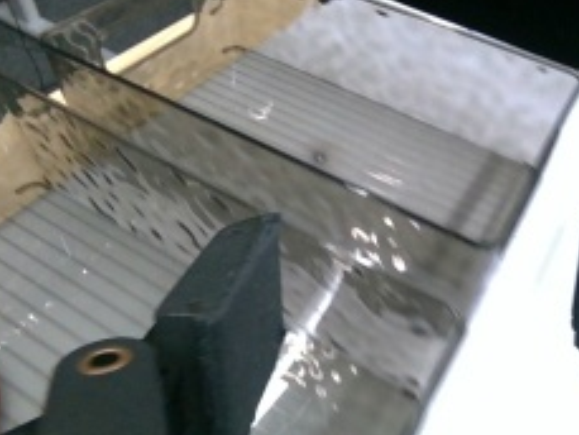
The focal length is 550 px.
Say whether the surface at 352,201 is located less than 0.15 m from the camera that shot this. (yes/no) no
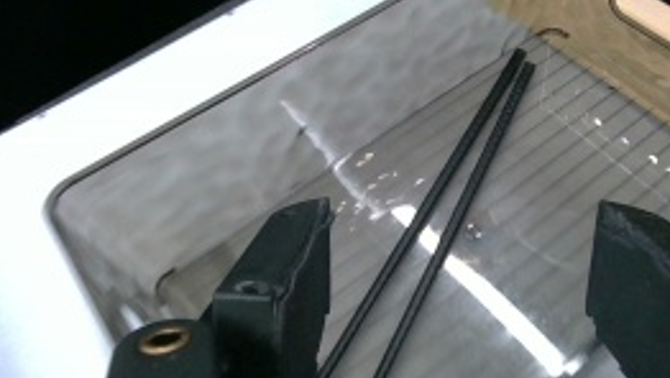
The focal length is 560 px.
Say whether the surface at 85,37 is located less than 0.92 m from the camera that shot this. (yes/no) yes
